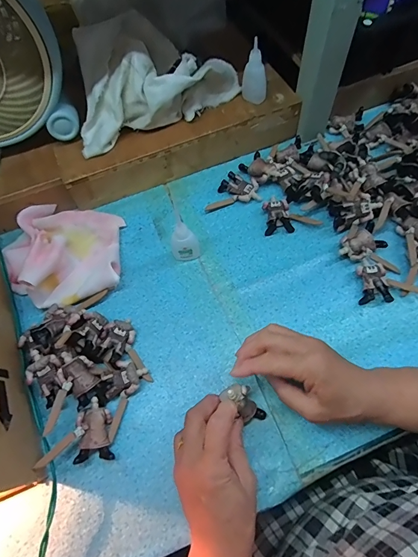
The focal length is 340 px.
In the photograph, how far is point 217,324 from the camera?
1.363 ft

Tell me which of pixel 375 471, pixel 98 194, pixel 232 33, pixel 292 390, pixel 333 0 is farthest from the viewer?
pixel 232 33

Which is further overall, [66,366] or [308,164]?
[308,164]

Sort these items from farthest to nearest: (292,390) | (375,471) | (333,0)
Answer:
(375,471) > (333,0) > (292,390)

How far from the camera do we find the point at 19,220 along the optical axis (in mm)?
464

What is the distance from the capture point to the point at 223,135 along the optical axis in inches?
19.20

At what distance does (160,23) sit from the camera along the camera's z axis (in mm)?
461

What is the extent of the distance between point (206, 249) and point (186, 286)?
0.059m

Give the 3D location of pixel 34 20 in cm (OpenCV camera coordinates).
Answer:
(-18.5, -27.5, 36.6)

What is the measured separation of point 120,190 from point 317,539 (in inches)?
18.44

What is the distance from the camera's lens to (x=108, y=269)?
41.3 centimetres

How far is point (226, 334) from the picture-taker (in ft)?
1.344

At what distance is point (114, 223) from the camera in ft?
1.537

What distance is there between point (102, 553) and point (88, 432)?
0.356ft

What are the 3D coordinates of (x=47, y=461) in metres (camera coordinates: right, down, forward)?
(-0.162, 0.184, 0.346)

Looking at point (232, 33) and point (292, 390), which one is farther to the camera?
point (232, 33)

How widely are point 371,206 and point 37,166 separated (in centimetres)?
44.1

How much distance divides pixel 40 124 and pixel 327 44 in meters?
0.372

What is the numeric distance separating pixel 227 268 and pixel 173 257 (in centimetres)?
7.4

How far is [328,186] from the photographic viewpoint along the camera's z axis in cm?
46.2

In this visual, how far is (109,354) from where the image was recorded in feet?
1.301

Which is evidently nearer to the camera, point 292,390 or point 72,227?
point 292,390

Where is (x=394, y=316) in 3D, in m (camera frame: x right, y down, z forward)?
(0.220, 0.045, 0.408)
